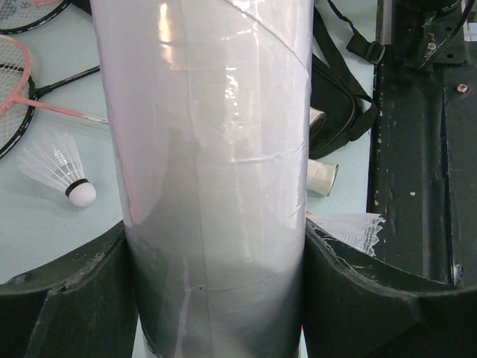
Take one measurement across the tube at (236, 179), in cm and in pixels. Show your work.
True span ≈ 5.4 cm
Edge pixels: (118, 179), (305, 179)
Span in the image = 305 - 118 = 187 px
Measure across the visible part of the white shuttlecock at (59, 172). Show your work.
True span ≈ 5.1 cm
Edge pixels: (51, 187), (76, 145)
Span in the image = sqrt((76 - 51)^2 + (187 - 145)^2) = 49 px
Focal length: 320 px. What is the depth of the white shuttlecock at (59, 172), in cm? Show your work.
Depth = focal length * true span / span in the image = 320 * 5.1 / 49 = 33.3 cm
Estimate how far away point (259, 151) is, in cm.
7.8
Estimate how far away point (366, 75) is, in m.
0.36
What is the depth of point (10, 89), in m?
0.44
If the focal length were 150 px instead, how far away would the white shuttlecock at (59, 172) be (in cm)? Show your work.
Depth = focal length * true span / span in the image = 150 * 5.1 / 49 = 15.6 cm
